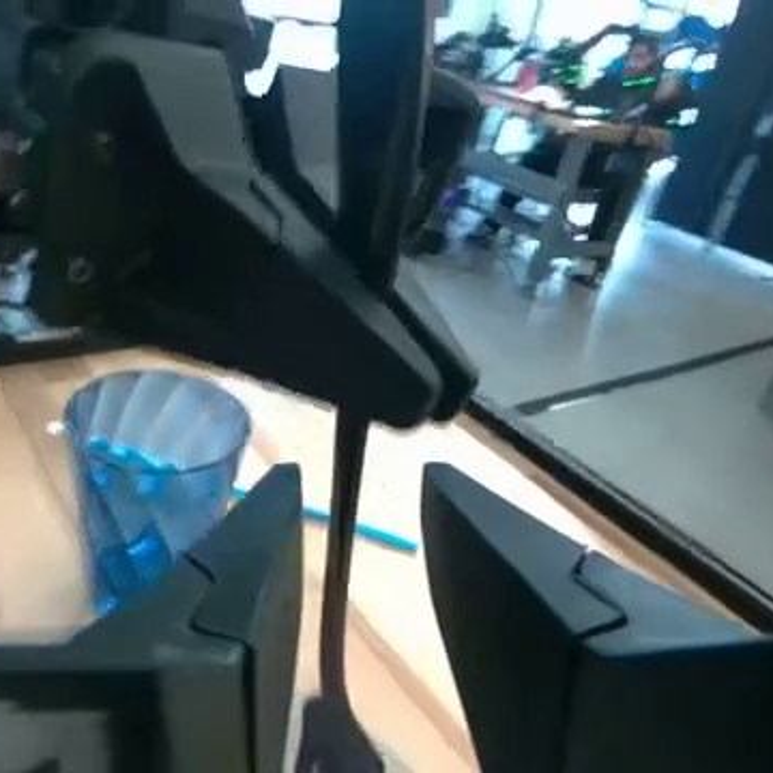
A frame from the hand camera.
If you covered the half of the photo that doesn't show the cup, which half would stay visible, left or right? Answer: left
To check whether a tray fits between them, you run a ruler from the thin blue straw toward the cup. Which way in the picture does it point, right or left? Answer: left
